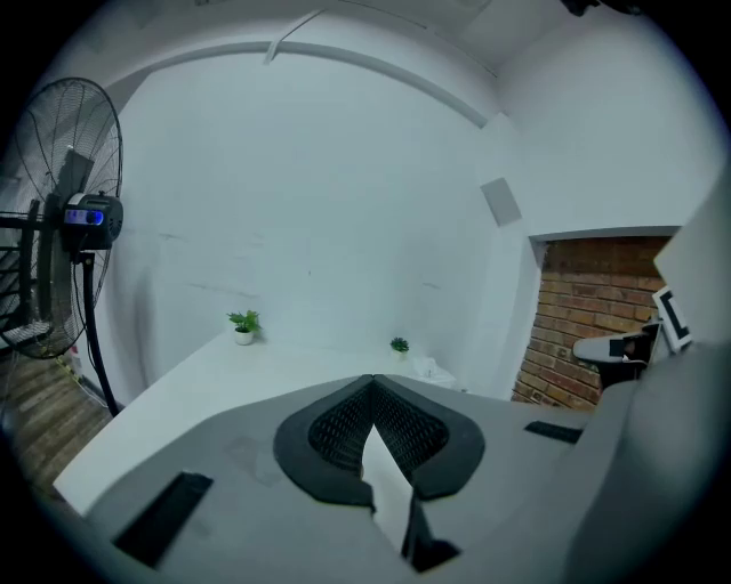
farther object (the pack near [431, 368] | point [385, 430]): the pack near [431, 368]
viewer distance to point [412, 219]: 61.1 cm
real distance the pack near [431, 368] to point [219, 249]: 74.7 cm
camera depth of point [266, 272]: 49.4 cm
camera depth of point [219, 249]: 44.1 cm
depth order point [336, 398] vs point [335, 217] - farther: point [335, 217]
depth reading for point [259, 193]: 45.7 cm
